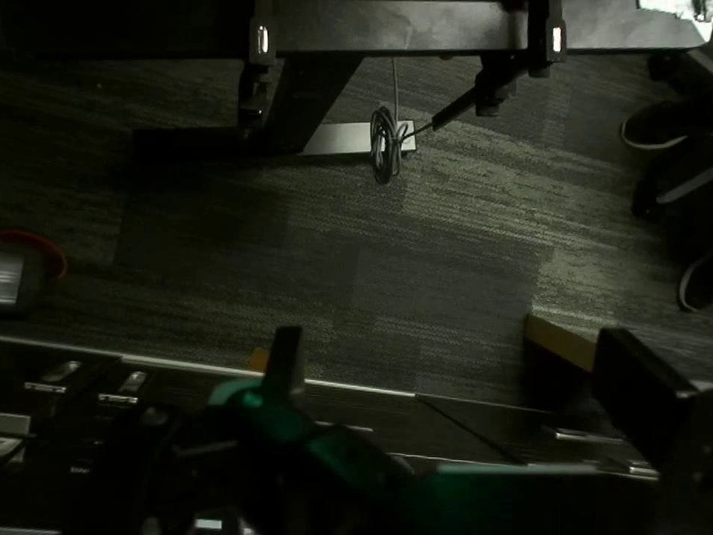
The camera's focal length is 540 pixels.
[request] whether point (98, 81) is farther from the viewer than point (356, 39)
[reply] yep
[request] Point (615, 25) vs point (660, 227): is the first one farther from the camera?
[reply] nope
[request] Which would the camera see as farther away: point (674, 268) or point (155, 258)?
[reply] point (674, 268)
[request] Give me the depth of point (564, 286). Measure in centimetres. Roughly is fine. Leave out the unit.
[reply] 145
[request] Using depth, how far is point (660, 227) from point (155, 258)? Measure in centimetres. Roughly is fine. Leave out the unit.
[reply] 133
